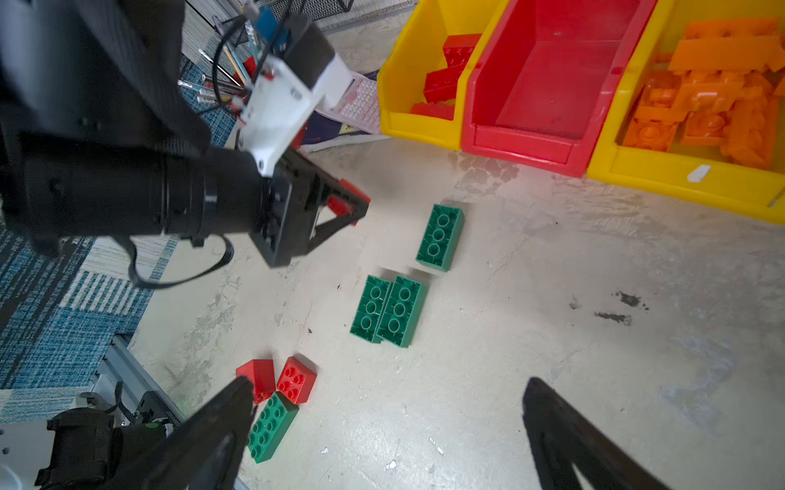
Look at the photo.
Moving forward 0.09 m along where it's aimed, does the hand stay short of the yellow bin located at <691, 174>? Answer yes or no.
yes
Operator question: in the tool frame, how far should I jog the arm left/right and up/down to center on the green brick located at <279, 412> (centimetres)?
left: 12.1 cm / down: 21.6 cm
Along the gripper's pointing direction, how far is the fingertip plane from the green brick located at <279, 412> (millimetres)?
about 137 mm
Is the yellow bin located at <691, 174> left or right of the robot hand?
right
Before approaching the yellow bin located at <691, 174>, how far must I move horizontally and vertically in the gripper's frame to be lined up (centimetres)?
right: 22.1 cm / up: 3.9 cm
